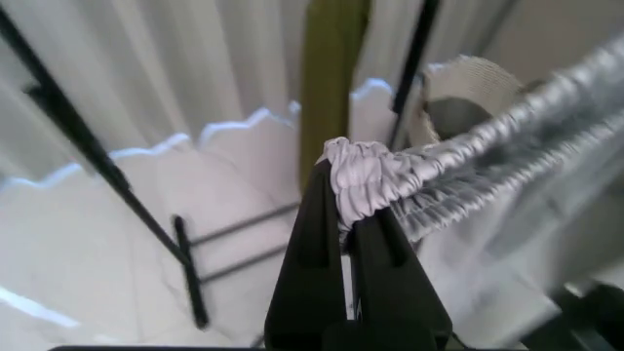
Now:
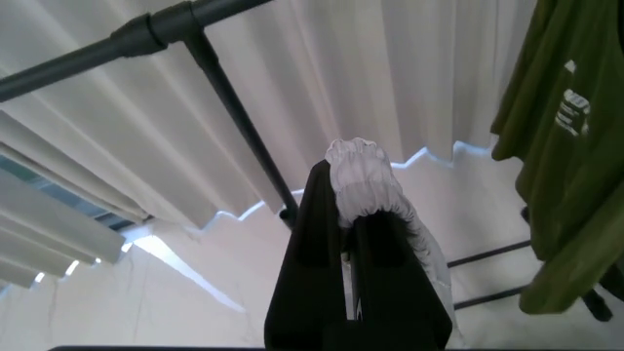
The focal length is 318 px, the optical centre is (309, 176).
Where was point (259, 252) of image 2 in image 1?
[68, 221]
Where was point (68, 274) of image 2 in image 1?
out of view
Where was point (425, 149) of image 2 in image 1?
[265, 108]
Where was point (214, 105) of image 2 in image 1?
out of view
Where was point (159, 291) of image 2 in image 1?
out of view
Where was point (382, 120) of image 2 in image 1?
[216, 69]
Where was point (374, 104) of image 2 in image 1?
[206, 49]
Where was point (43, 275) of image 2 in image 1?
out of view
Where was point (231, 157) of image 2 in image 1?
[15, 93]
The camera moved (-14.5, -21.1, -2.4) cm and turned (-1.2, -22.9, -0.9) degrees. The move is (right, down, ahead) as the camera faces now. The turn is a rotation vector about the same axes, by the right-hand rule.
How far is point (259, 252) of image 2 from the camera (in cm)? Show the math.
Match in image 1: (68, 221)
Lens distortion: small
Without the rotation = (68, 221) rotated by (1.2, 22.9, 0.9) degrees = (228, 205)
Parallax in y = 205 − 252 = -47 px
Pixels from centre = 205 − 176 = 29 px
Depth = (focal length × move down − pixels from centre × move ahead) / parallax = (318 × (-21.1) − 29 × (-2.4)) / (-47) = (-6709.8 − (-69.6)) / (-47) = -6640.2 / (-47) = 141.3 cm
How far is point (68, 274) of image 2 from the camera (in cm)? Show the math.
Match in image 1: out of view, so can't triangulate
Depth by eye ≈ 165.0 cm
